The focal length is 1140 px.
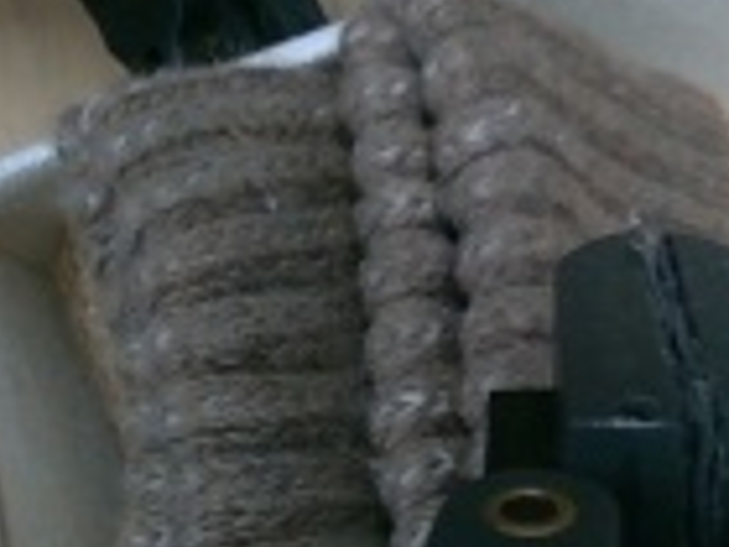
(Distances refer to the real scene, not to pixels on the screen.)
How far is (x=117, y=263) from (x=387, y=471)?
0.047m

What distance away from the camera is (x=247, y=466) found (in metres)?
0.137

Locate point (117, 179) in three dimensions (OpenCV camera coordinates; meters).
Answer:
(-0.030, -0.012, 0.147)

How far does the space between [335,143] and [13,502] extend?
6.5 centimetres

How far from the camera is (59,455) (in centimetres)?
17.5

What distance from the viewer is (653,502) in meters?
0.077

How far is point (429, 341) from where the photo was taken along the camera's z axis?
122 mm

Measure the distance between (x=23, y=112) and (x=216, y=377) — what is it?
15.0 cm

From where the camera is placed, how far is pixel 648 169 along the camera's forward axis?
15.7cm

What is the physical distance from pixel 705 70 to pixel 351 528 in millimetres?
121

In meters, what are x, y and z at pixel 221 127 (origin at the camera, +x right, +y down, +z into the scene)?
(-0.017, -0.018, 0.146)

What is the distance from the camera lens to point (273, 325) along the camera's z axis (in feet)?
0.464

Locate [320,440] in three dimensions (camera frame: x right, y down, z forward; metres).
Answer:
(-0.004, 0.018, 0.127)

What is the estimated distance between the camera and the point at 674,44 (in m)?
0.187

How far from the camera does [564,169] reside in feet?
0.457

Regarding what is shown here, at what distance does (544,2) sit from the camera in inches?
6.25
